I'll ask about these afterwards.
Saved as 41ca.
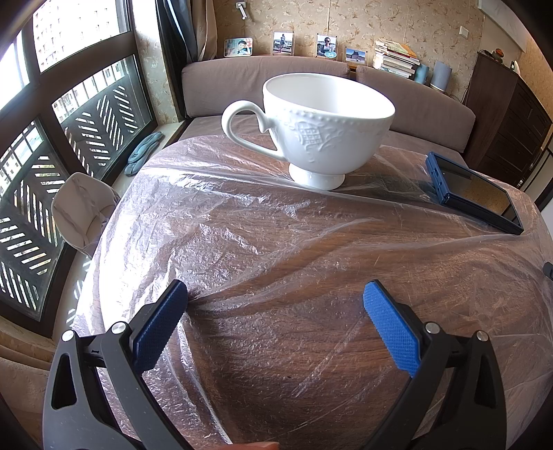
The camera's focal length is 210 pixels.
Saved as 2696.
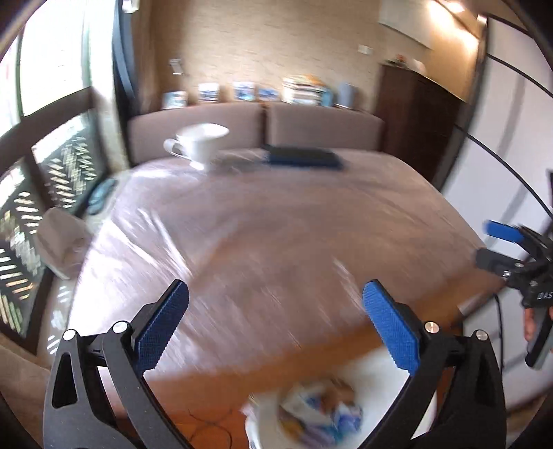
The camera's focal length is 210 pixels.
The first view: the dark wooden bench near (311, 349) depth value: 0.09 m
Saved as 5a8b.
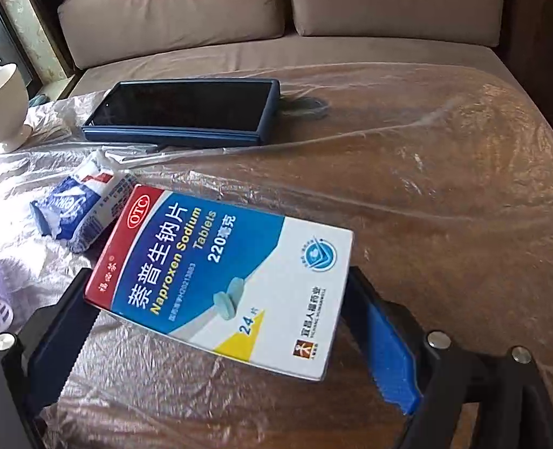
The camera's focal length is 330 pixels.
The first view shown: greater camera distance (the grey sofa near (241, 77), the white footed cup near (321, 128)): The grey sofa
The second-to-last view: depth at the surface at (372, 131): 1.46 m
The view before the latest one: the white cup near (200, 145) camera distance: 0.31 m
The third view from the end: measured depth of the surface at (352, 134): 0.09 m
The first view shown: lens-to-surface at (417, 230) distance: 0.13 m
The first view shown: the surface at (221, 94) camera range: 1.00 m
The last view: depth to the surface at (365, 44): 1.10 m
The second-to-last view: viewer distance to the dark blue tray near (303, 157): 0.41 m
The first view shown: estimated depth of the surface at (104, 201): 0.64 m
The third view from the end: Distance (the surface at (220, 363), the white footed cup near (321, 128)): 0.12 m
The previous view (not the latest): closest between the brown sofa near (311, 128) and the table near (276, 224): The table
